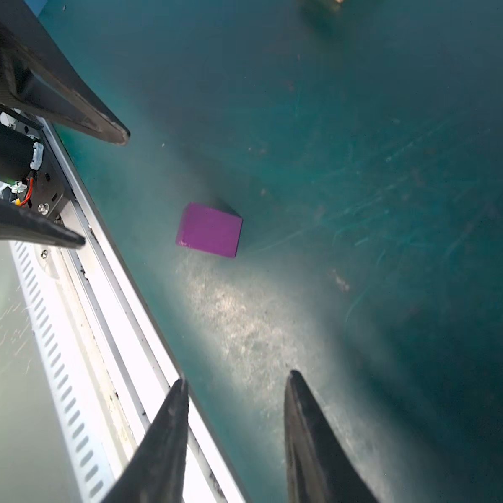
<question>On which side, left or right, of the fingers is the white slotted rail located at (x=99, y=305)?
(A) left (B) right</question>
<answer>(A)</answer>
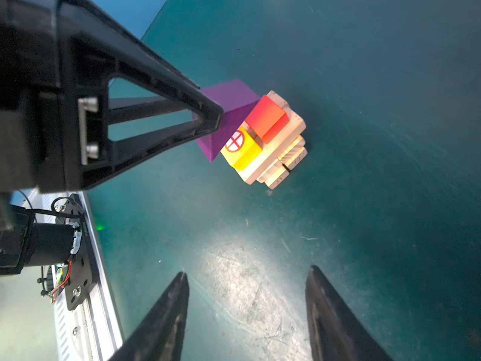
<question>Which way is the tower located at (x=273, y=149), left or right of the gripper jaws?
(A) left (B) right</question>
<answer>(B)</answer>
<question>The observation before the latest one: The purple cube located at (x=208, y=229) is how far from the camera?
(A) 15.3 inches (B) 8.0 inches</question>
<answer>(B)</answer>
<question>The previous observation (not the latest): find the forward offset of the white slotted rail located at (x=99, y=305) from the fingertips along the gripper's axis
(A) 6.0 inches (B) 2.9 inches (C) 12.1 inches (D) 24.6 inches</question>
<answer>(A)</answer>
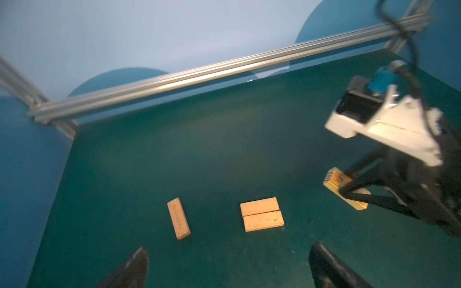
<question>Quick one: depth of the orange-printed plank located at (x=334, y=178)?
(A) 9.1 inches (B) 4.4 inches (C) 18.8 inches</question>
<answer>(A)</answer>
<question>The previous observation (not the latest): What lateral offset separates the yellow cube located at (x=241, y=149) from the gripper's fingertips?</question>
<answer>right: 0.2 inches</answer>
